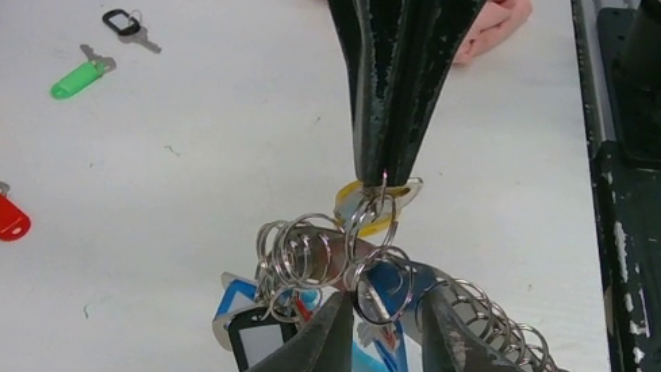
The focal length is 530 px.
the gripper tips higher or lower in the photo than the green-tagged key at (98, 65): lower
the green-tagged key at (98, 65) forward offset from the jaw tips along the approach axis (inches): 12.5
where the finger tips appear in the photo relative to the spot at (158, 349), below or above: above
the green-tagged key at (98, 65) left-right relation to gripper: left
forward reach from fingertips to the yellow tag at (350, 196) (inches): 0.6
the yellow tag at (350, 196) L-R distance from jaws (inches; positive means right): -0.3
